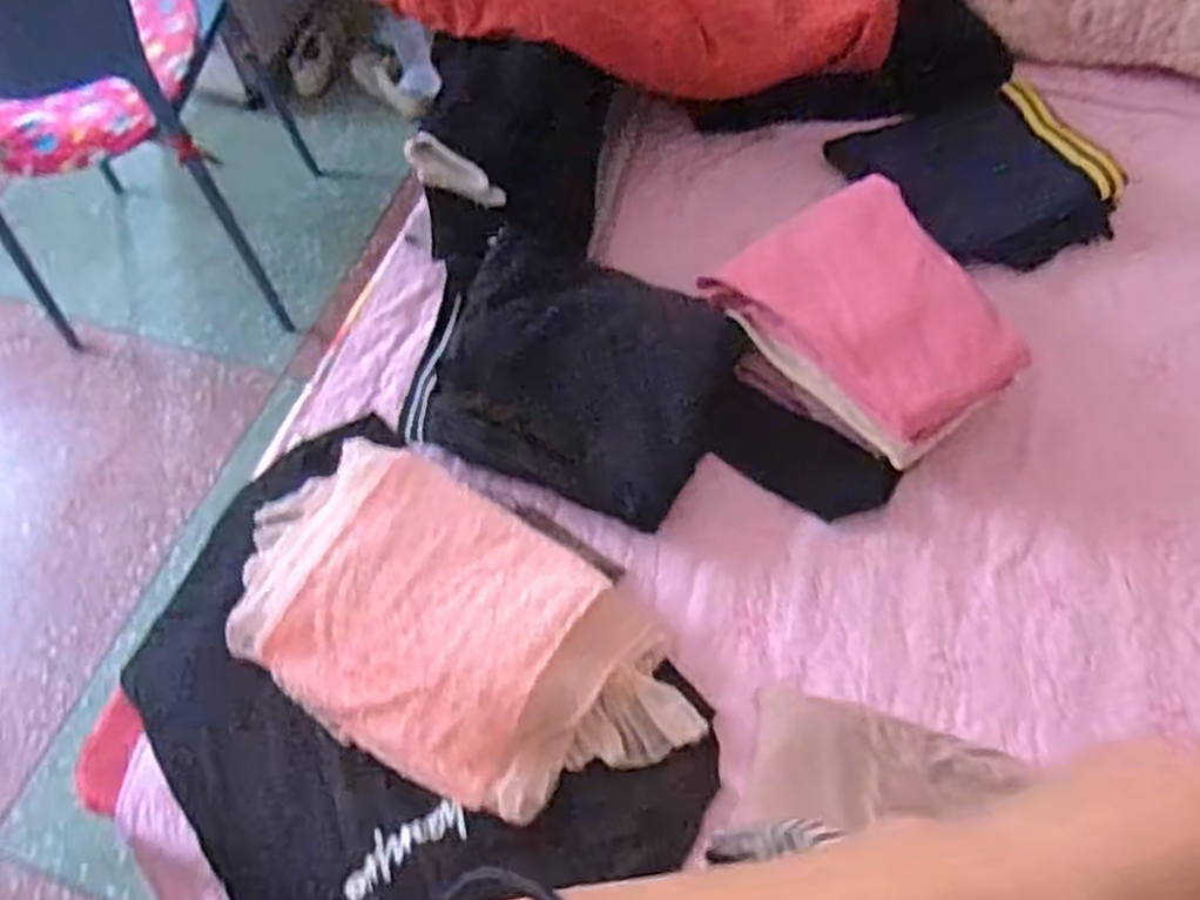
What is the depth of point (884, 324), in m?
0.917
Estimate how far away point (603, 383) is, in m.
0.967
